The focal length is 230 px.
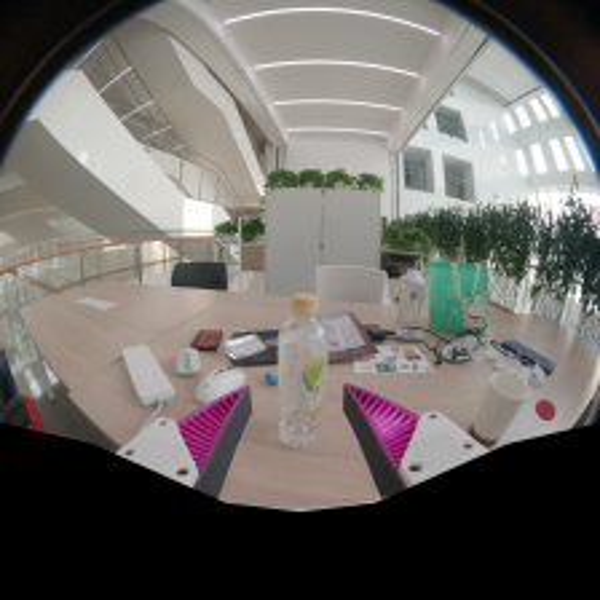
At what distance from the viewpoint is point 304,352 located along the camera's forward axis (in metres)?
0.256

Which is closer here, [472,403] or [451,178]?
[472,403]

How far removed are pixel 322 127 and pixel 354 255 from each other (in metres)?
7.180

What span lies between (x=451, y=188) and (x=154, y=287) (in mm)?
9974

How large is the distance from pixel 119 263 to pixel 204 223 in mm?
2155

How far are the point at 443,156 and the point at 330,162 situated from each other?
471.9 cm

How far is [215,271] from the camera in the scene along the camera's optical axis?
1.612 meters

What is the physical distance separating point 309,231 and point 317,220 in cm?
18.1

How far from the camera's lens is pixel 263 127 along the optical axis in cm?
629.8

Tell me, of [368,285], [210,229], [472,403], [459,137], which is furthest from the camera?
[459,137]

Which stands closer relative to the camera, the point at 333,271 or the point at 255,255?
the point at 333,271

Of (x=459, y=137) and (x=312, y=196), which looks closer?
(x=312, y=196)

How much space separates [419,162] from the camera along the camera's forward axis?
7156mm

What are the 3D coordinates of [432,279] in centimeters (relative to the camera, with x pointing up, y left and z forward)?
(6.7, -47.1, 74.0)

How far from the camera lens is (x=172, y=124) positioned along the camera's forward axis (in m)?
3.848

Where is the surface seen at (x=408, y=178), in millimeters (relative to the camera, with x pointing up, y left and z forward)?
(4666, -4181, 7488)

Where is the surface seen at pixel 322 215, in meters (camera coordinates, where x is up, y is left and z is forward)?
(1.106, -0.298, 2.979)

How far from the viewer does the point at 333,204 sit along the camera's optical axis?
115.53 inches

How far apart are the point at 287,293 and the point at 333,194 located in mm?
1500

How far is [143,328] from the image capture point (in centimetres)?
68.8

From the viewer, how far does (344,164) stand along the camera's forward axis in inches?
309.93

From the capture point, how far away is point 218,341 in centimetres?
62.3

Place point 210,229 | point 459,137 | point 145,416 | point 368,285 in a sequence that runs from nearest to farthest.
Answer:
point 145,416 < point 368,285 < point 210,229 < point 459,137
